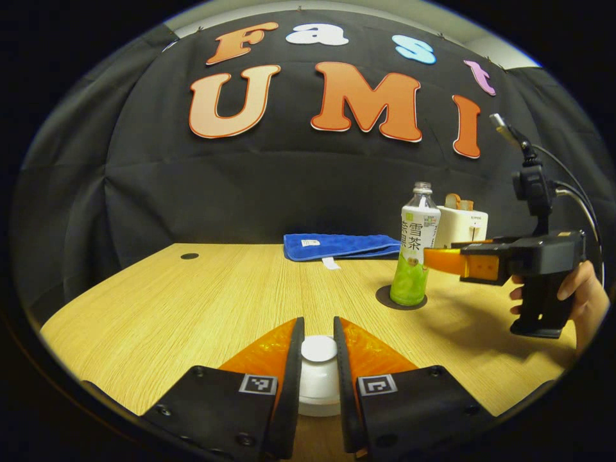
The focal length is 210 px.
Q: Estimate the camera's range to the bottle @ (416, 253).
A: 27.7 cm
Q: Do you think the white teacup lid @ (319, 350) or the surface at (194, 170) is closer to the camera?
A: the white teacup lid @ (319, 350)
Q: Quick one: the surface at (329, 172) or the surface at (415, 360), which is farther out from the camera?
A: the surface at (329, 172)
